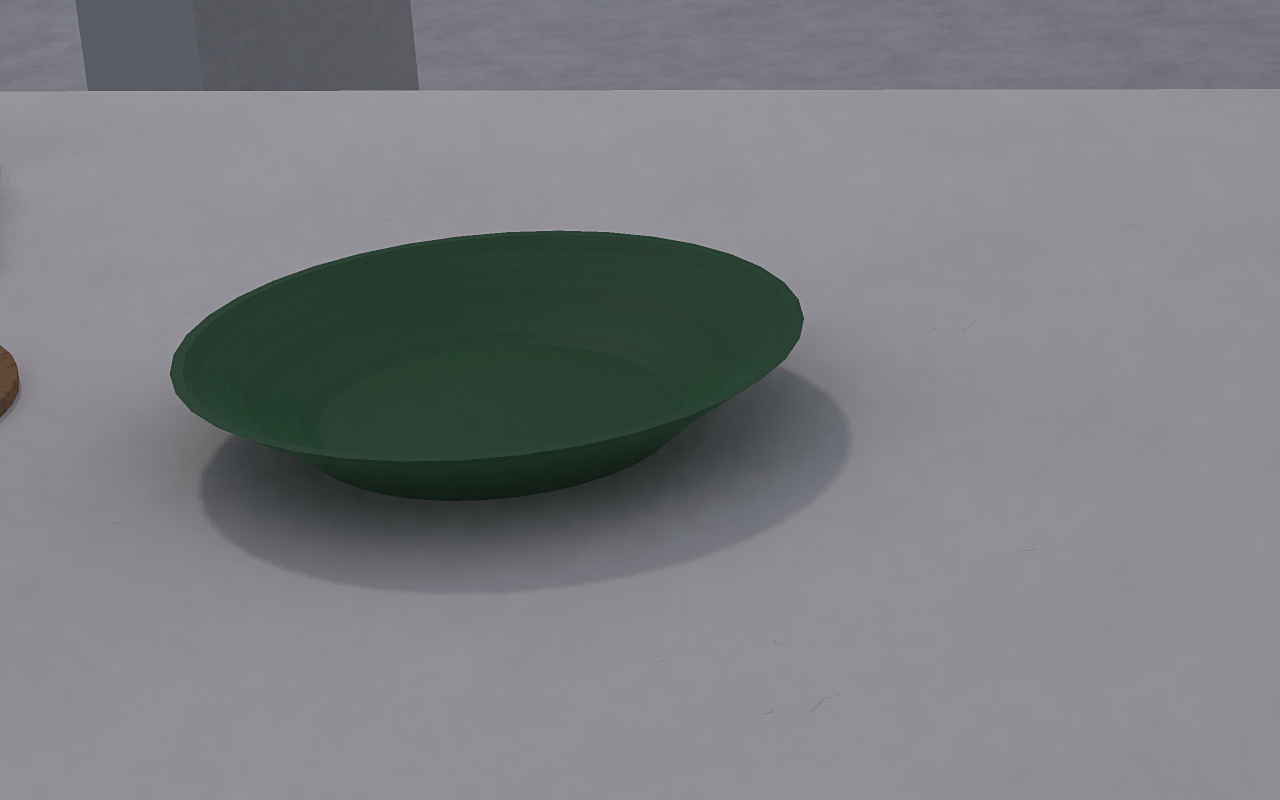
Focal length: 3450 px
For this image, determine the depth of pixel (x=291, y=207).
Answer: Roughly 1025 mm
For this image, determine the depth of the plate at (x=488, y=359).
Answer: Roughly 885 mm
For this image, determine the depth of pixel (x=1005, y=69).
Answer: Roughly 4105 mm
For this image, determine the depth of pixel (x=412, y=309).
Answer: Roughly 900 mm
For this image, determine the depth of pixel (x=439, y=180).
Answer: Roughly 1039 mm
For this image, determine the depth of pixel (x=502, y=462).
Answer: Roughly 780 mm
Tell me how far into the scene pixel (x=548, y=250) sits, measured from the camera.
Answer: Roughly 910 mm
